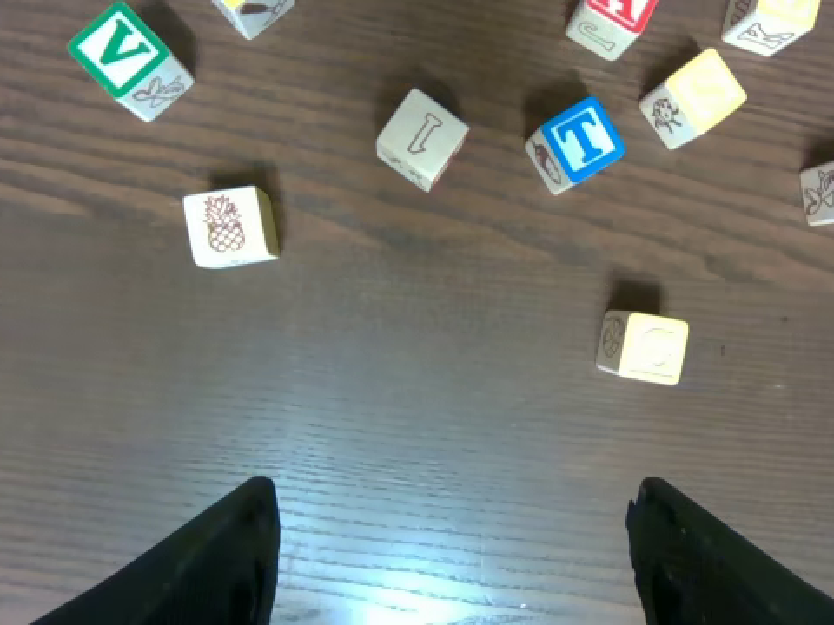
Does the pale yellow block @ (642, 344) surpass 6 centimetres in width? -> no
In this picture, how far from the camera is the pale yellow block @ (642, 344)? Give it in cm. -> 25.7 centimetres
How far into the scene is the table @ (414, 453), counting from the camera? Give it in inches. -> 10.9 inches
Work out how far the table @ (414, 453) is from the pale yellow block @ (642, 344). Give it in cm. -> 12.0 centimetres
